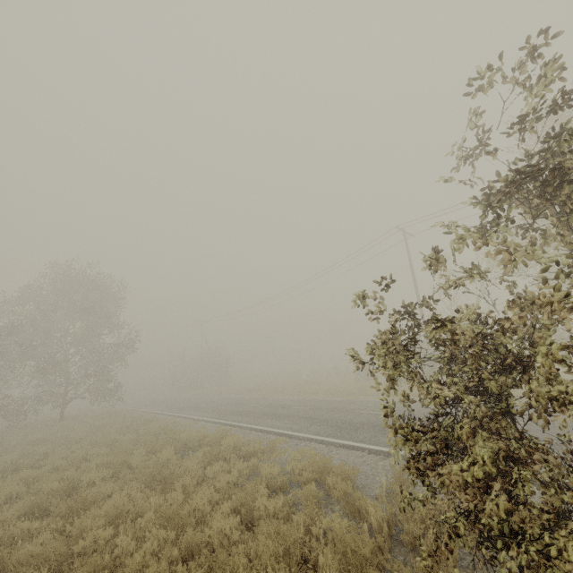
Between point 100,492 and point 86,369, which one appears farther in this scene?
point 86,369

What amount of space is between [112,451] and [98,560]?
957 cm

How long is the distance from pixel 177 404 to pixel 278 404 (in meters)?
13.9

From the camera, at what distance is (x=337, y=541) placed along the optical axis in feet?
14.6

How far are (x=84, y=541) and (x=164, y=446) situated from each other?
5.77m

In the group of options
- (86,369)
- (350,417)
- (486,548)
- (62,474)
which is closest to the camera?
(486,548)

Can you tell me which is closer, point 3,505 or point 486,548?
point 486,548

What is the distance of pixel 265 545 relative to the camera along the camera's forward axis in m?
4.46

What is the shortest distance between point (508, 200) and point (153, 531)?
25.5 ft

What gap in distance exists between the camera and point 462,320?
3275mm

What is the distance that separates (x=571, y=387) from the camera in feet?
7.62

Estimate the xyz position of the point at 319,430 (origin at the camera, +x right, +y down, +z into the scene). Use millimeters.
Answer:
(1297, 5705, 11375)

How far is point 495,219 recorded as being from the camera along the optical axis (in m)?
3.19

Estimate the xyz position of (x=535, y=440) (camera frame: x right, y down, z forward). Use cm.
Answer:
(259, 160, 297)

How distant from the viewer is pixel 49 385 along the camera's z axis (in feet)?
90.4

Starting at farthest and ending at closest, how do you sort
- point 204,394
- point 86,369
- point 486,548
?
point 204,394 > point 86,369 > point 486,548

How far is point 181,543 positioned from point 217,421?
1232 cm

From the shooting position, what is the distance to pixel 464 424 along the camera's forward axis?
3092 millimetres

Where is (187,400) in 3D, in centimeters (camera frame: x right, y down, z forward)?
(-1049, 1210, 3038)

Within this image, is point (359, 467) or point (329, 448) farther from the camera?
point (329, 448)

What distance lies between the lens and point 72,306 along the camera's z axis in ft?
88.2
